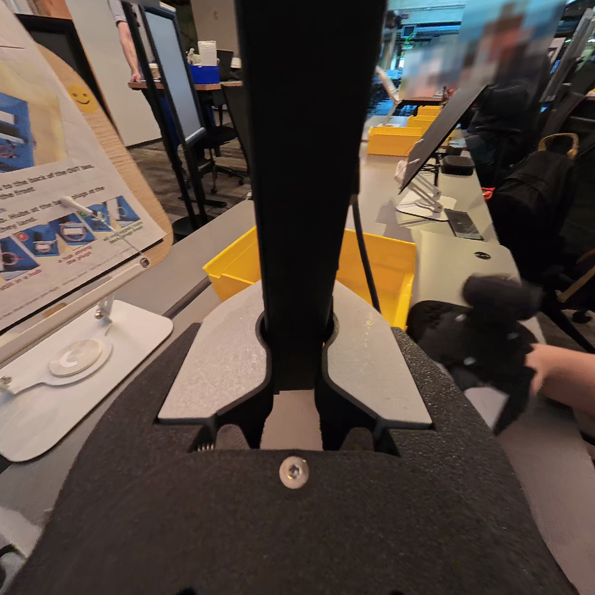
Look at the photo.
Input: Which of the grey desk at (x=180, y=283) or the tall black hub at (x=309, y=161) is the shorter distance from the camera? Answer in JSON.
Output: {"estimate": "tall black hub"}
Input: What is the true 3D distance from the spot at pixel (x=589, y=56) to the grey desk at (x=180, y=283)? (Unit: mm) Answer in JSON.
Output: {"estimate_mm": 4220}
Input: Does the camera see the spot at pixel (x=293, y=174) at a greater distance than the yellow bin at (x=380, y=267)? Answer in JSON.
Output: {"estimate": false}
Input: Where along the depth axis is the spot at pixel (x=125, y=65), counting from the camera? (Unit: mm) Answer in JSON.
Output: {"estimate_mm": 3867}
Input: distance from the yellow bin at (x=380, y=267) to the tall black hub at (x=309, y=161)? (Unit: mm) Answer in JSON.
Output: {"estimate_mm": 447}
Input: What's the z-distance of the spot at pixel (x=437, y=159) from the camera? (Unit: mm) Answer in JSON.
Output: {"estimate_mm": 1283}
